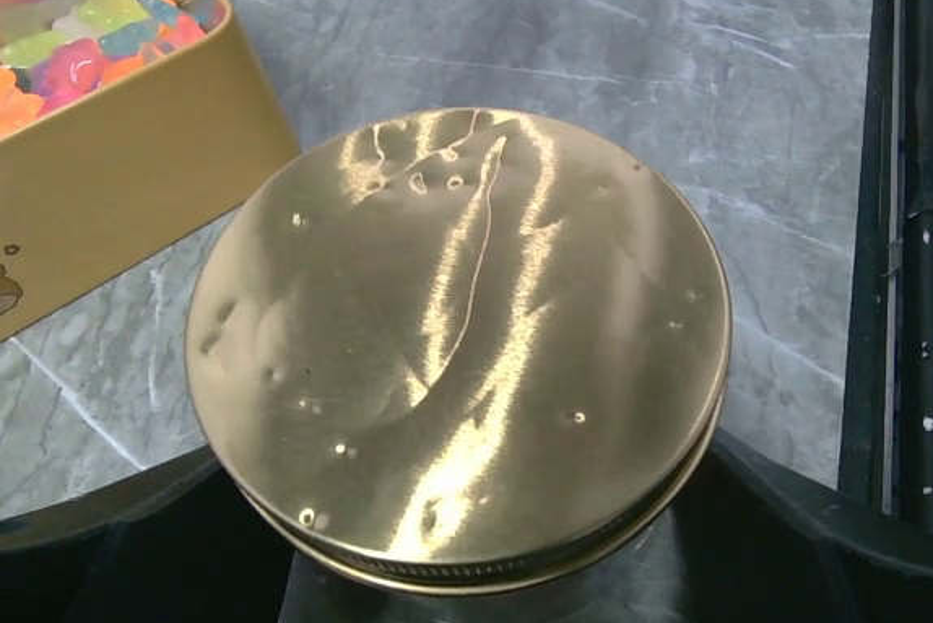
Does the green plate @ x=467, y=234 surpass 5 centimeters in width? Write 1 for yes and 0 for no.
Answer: Green plate not visible
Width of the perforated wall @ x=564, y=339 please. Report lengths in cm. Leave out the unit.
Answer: Perforated wall not found
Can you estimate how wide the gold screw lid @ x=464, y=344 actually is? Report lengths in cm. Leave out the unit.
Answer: 7.6
